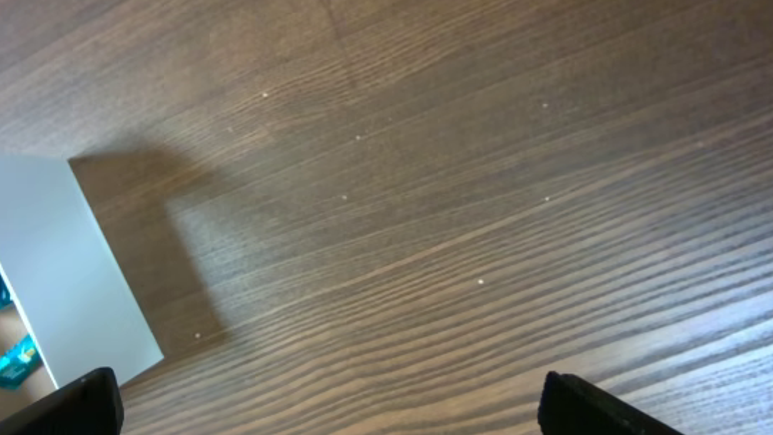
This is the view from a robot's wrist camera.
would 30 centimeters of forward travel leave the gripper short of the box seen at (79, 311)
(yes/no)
no
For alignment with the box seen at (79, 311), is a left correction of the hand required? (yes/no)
yes
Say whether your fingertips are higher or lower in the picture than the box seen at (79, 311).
lower
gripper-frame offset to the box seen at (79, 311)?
left by 18.2 centimeters, down by 11.5 centimeters, forward by 18.9 centimeters
